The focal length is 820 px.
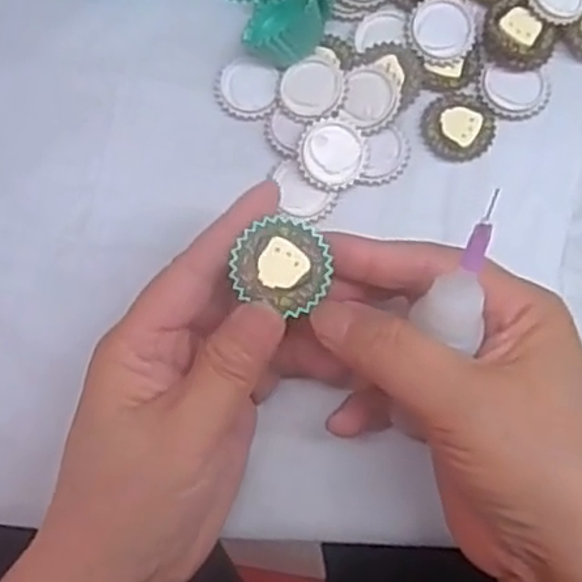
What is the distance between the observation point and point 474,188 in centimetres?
33.1

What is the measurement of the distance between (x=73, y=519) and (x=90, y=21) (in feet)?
0.683

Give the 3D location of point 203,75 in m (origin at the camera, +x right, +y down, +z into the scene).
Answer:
(-0.037, -0.091, 0.341)

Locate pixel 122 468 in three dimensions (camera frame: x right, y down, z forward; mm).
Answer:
(-54, 56, 263)

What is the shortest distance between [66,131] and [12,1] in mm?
68

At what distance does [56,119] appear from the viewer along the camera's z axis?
33.7cm

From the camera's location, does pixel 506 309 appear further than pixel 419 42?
No

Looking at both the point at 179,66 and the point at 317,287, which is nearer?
the point at 317,287

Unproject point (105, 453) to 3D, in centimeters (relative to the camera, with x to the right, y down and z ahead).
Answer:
(-6.0, 5.2, 26.6)

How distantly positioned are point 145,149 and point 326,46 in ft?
0.285

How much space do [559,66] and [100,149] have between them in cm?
19.3

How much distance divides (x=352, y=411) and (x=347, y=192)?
91 millimetres

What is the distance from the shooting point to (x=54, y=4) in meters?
0.348

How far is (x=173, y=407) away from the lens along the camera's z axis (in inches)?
10.33

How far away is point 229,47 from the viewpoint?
0.343 m

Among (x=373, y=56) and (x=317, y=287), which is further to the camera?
(x=373, y=56)

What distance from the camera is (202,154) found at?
0.334 meters

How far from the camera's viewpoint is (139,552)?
0.262m

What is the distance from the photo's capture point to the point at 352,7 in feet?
1.124

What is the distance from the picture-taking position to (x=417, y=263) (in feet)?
0.896
